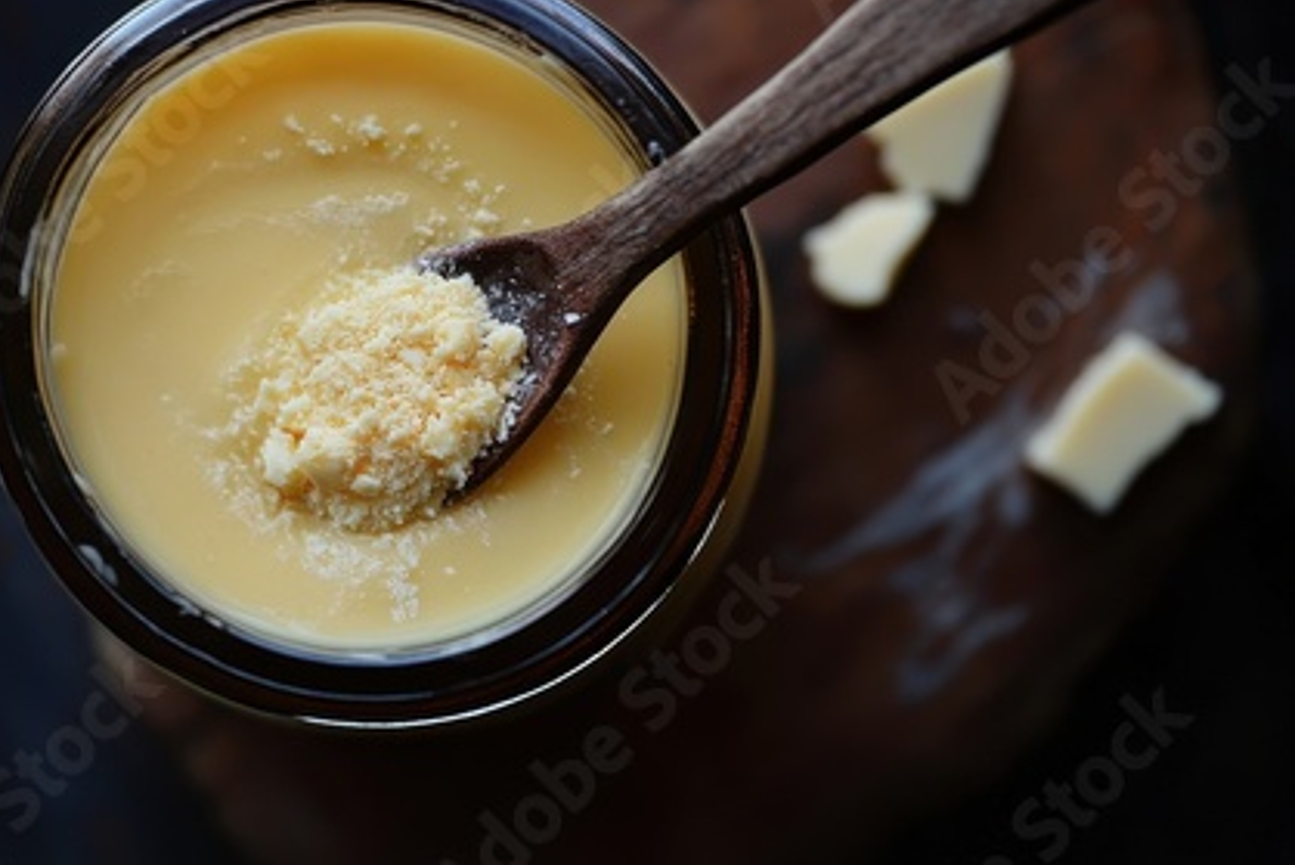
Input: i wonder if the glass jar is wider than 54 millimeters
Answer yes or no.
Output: yes
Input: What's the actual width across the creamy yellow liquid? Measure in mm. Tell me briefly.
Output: The creamy yellow liquid: about 64 millimeters.
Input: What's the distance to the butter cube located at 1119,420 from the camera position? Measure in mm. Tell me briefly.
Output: About 346 millimeters from the camera.
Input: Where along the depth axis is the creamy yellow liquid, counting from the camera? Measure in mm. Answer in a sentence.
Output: The depth is 297 millimeters.
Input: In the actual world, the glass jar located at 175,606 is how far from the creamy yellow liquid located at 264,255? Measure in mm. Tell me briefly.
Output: Straight line: 37 millimeters.
